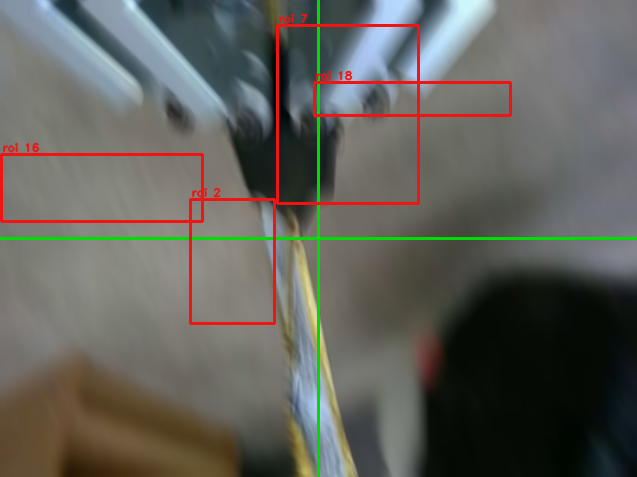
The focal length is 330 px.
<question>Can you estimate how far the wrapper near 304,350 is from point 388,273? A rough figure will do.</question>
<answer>16 inches</answer>
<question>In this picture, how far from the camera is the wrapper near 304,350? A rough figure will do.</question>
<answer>6 inches</answer>
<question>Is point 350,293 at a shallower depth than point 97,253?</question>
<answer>no</answer>
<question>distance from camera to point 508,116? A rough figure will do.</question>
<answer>14 inches</answer>
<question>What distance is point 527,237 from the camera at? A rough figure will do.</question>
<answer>21 inches</answer>
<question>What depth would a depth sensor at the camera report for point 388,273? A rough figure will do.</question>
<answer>21 inches</answer>
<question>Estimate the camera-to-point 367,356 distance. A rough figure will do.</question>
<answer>28 inches</answer>
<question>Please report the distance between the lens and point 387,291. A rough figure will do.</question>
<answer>22 inches</answer>
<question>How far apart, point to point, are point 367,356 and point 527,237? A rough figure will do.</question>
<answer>14 inches</answer>
